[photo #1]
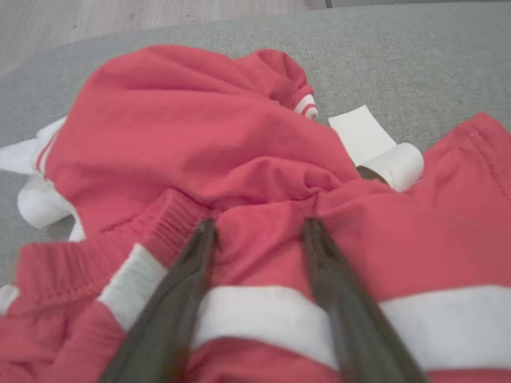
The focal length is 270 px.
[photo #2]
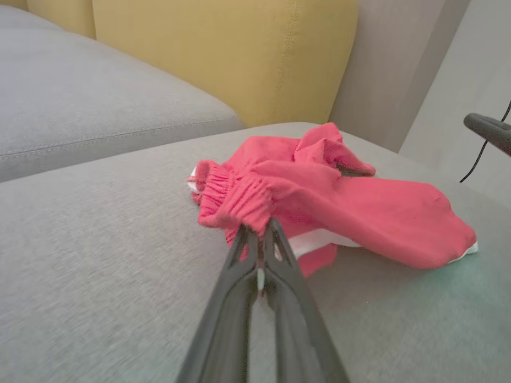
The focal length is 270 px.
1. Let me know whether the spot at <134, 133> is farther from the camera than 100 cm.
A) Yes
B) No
B)
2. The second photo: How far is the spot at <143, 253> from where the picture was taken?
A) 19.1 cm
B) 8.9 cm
A)
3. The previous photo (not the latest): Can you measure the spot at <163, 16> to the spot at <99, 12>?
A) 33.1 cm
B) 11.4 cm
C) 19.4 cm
C)
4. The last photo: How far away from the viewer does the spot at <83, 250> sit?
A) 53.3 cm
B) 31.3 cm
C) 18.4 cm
C)
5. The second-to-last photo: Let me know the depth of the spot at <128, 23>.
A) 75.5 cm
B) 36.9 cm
A)
